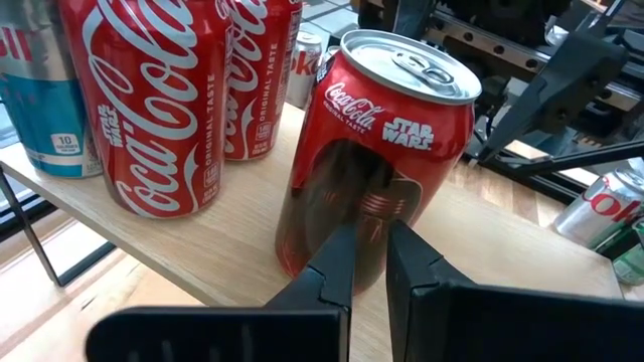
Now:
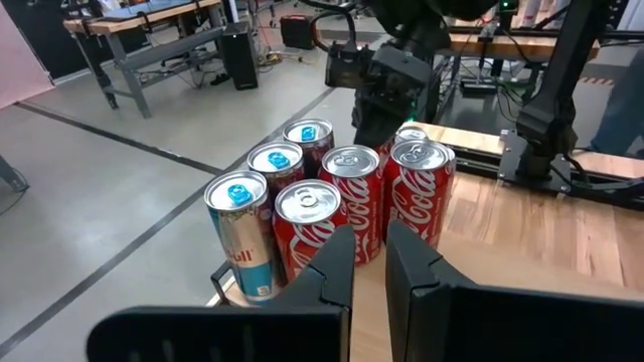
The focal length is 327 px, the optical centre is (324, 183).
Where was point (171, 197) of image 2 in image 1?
hidden
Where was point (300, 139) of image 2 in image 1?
out of view
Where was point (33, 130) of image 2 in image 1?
out of view
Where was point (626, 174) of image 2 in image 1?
[525, 154]
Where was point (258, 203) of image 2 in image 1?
out of view
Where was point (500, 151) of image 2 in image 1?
hidden
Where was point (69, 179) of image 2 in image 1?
out of view
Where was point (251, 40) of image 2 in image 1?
out of view
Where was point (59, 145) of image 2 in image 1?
out of view
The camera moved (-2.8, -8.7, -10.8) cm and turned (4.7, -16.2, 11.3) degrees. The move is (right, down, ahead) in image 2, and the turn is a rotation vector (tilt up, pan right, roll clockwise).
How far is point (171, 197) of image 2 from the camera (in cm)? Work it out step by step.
Same point in image 1: hidden, so can't triangulate
Estimated depth ≈ 212.6 cm
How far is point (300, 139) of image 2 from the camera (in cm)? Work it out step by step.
Same point in image 1: out of view, so can't triangulate
Estimated depth ≈ 32.8 cm
